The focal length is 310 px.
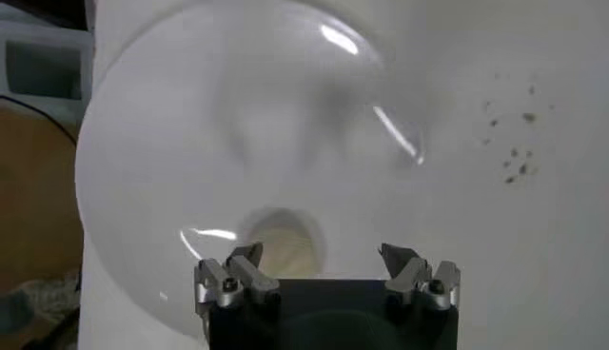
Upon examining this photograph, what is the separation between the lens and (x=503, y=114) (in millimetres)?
330

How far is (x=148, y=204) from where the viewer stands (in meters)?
0.29

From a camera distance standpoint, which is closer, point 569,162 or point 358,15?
point 358,15

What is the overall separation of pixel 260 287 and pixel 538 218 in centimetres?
33.7

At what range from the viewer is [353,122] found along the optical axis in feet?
1.01

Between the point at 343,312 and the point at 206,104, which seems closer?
the point at 343,312

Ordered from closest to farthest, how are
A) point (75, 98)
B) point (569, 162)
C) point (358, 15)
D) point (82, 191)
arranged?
point (82, 191)
point (358, 15)
point (569, 162)
point (75, 98)

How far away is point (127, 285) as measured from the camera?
0.28 meters

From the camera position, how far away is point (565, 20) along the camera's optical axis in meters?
0.33

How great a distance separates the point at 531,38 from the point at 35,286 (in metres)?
1.32

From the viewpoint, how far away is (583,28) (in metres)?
0.33

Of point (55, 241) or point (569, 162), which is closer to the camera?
point (569, 162)

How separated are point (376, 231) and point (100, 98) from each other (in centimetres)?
28.4

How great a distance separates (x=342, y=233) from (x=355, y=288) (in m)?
0.16

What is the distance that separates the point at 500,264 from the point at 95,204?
0.41 metres

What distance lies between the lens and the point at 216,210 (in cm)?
30.6

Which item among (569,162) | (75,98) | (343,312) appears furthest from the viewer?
(75,98)

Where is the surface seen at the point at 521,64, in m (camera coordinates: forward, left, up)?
(0.328, -0.228, 0.119)

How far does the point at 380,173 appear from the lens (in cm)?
31.5

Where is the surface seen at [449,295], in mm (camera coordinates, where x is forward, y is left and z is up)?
(144, -66, -55)

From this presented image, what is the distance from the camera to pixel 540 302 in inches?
13.60

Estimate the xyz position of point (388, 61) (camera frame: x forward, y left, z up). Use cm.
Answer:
(31.6, -8.2, 11.7)

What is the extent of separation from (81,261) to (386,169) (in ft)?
3.51
